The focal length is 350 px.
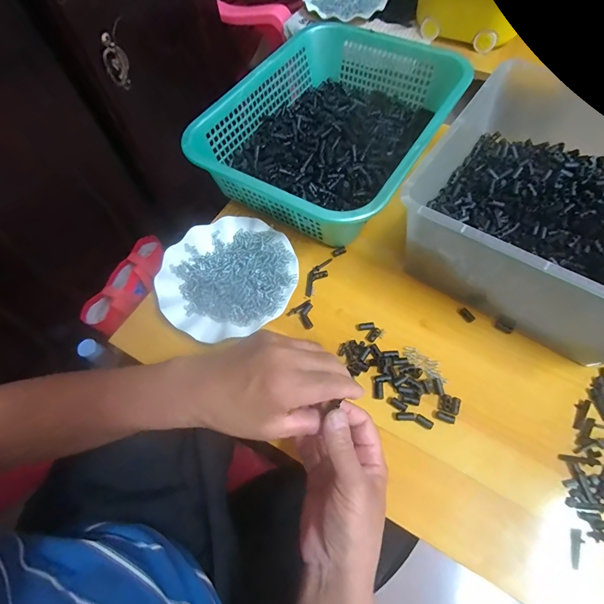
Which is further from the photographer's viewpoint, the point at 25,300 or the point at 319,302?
the point at 25,300

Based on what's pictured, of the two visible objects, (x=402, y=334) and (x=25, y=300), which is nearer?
(x=402, y=334)

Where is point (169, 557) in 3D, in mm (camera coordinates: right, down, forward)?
(-135, 260, 355)

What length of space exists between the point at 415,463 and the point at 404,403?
6.1 centimetres

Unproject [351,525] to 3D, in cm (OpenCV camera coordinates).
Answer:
(3.6, 16.2, 25.3)

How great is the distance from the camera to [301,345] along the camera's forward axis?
0.29 metres

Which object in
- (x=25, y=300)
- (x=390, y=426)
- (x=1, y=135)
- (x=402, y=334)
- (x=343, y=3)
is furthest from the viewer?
(x=343, y=3)

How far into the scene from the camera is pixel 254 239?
489 mm

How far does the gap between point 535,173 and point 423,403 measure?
0.34m

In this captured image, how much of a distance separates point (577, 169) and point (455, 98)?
184 mm

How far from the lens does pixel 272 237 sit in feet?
1.59

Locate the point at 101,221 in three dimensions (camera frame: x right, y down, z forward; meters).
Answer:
(-0.480, -0.194, 0.836)

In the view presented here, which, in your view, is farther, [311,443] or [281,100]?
[281,100]

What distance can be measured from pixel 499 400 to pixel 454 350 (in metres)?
0.07

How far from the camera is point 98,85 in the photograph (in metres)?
0.64

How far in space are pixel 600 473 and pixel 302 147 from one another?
52.8 centimetres

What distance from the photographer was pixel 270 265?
46.2cm

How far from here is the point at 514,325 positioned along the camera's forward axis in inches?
16.55

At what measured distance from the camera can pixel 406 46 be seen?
567 millimetres

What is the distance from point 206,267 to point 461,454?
1.232 ft

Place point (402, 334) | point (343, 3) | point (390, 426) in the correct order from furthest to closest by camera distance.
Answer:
point (343, 3), point (402, 334), point (390, 426)

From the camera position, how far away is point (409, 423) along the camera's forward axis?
0.38 meters

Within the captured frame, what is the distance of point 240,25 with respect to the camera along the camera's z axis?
86.8 cm
